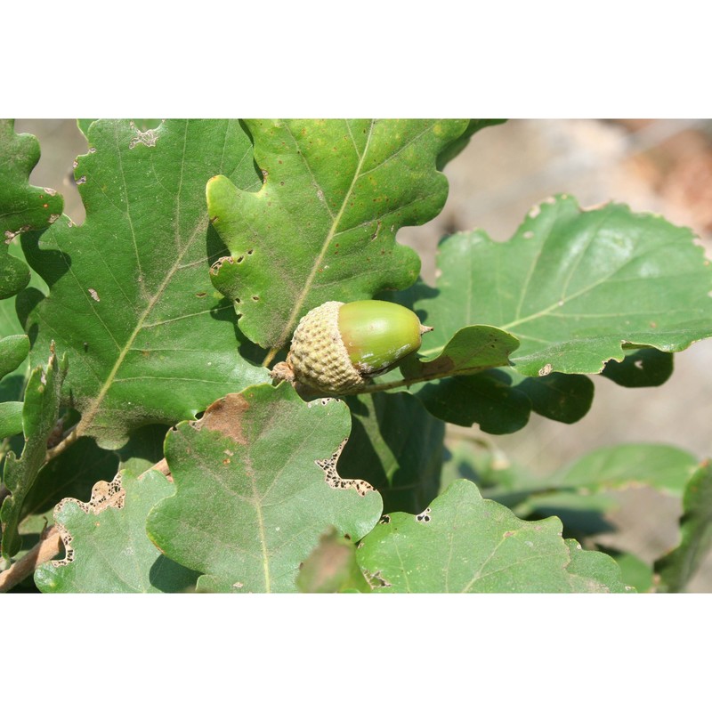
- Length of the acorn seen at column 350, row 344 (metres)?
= 0.029
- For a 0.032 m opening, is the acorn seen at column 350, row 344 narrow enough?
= Yep
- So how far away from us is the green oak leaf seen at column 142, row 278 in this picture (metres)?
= 0.230
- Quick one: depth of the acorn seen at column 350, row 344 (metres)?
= 0.224
